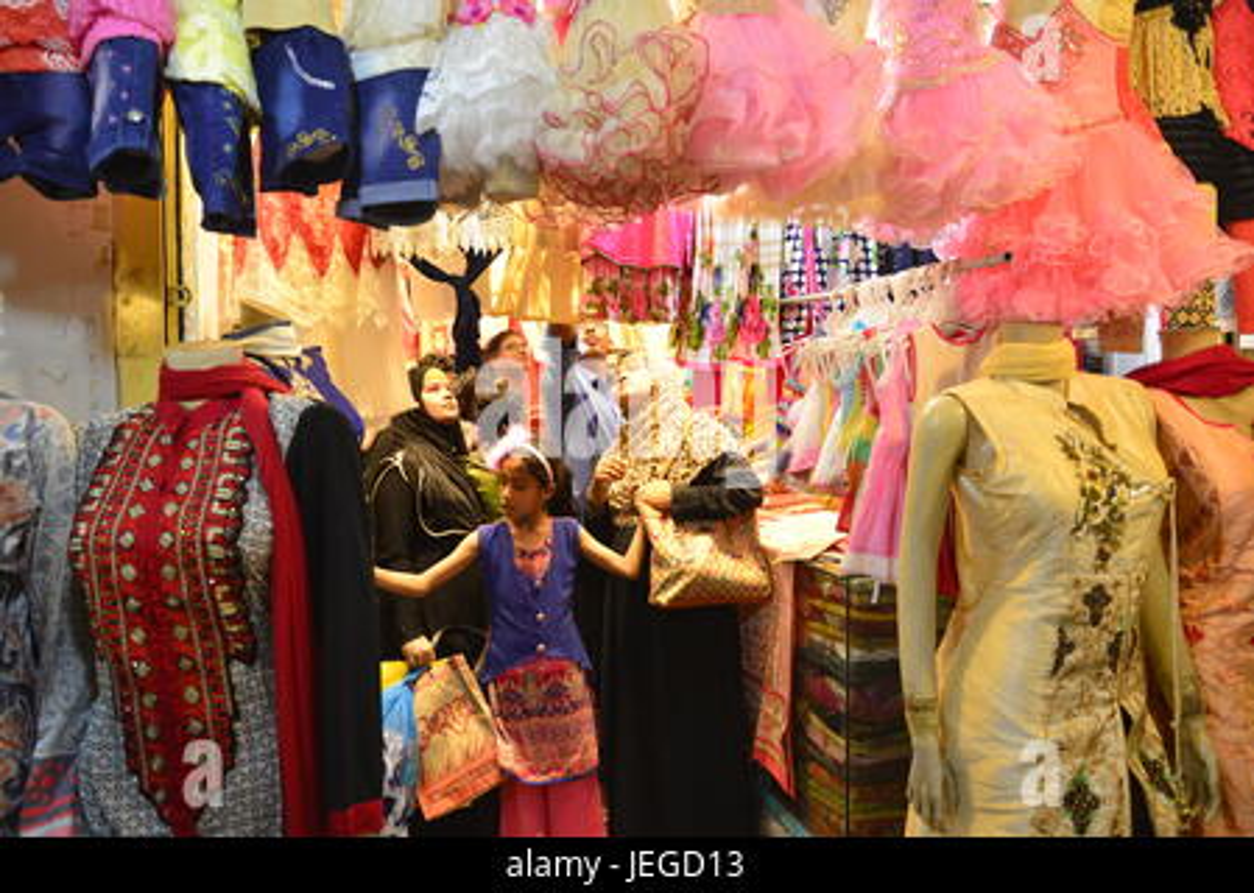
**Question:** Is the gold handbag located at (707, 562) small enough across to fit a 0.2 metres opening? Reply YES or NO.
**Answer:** NO

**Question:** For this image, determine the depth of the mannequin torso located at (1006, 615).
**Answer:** About 2.13 metres

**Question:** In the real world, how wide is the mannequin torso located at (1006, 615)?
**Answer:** About 0.47 metres

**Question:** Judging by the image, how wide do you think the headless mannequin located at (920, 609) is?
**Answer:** About 0.49 metres

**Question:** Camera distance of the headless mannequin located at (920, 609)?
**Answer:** About 2.13 metres

